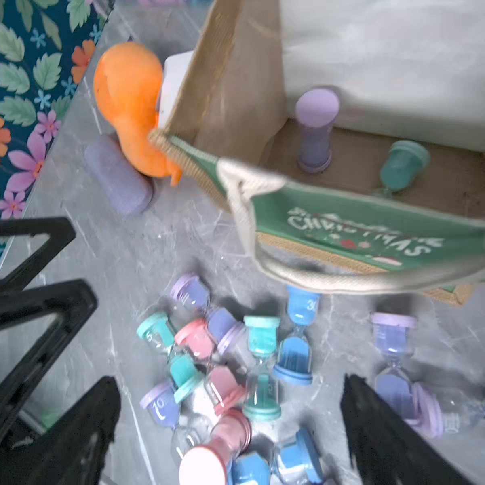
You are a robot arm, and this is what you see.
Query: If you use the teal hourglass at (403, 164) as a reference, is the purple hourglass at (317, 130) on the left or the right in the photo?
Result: left
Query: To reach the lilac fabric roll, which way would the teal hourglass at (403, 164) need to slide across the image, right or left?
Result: left
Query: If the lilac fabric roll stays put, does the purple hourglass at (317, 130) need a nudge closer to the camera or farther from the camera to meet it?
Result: farther
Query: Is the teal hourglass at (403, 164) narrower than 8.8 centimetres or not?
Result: Yes
